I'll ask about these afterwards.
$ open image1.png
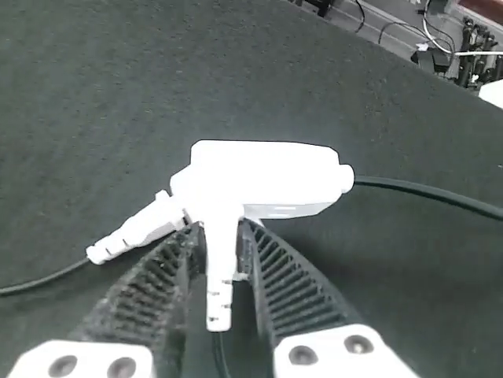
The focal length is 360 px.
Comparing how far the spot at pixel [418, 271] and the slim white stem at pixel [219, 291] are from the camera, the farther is the spot at pixel [418, 271].
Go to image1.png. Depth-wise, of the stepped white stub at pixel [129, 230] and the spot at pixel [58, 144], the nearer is the stepped white stub at pixel [129, 230].
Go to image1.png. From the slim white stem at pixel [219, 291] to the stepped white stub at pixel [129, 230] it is 1.7 inches.
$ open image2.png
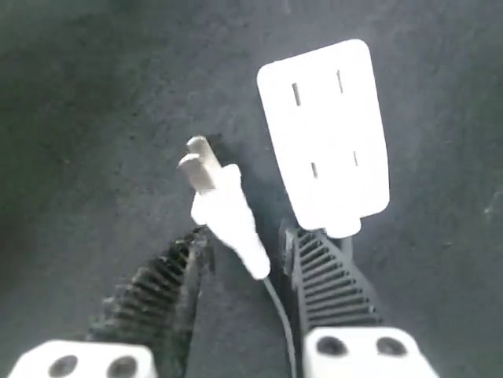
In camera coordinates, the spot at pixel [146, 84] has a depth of 4.5 inches.
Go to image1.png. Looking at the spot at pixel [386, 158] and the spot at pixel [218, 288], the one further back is the spot at pixel [386, 158].
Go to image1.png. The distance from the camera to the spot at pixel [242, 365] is 5.7 inches.
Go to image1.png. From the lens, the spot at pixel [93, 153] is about 6.6 inches away.
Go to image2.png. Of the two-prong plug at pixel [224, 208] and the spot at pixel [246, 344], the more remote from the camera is the spot at pixel [246, 344].
